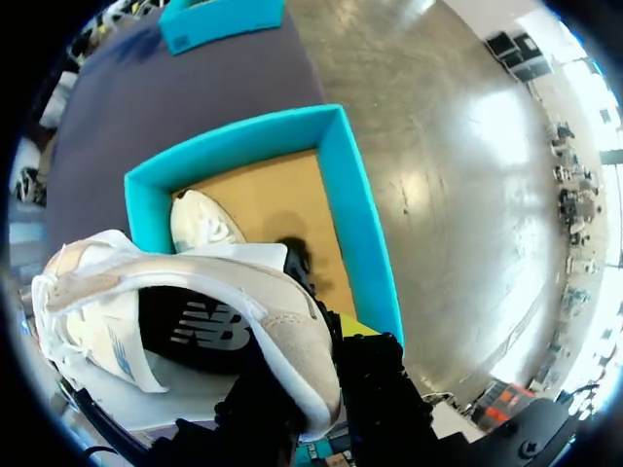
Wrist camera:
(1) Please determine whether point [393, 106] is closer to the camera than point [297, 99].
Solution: no
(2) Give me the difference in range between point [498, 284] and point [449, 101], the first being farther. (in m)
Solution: 0.32 metres
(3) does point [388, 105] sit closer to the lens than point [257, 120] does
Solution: no
